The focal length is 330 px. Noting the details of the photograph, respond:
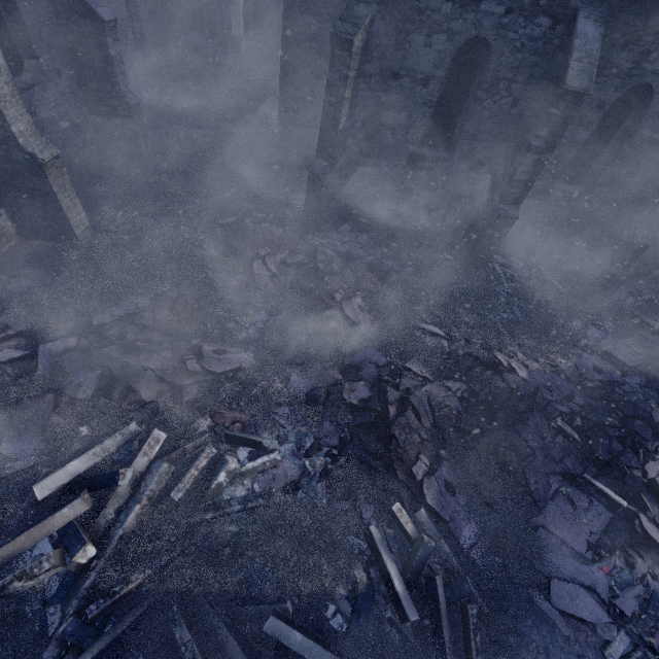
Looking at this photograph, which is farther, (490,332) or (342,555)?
(490,332)

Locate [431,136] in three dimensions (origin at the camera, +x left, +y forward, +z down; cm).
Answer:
(-291, 934, -547)

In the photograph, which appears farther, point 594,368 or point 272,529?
point 594,368

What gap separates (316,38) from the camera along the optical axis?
946 centimetres

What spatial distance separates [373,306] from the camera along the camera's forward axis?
341 inches

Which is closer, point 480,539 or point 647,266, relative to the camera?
point 480,539

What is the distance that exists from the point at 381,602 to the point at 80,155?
13482mm

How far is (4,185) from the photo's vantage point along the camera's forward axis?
745cm

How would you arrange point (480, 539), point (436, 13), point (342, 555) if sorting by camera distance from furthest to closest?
point (436, 13)
point (480, 539)
point (342, 555)

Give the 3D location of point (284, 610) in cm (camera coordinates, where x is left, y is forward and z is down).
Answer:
(59, 434, 370)

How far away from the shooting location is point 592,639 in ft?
16.0

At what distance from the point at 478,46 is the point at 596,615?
1143 cm

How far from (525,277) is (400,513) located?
9.28 meters

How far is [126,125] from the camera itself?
10297mm

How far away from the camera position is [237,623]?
4.25 m

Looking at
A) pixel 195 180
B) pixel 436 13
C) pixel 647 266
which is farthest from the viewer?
pixel 647 266

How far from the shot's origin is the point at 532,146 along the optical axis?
8.03 m

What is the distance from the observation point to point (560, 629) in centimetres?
491

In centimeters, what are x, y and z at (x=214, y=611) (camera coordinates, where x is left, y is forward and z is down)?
(146, 420, 359)

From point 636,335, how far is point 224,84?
1791 cm

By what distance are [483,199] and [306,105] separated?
6372mm

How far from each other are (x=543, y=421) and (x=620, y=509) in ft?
5.82

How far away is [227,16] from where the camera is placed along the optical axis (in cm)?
1285
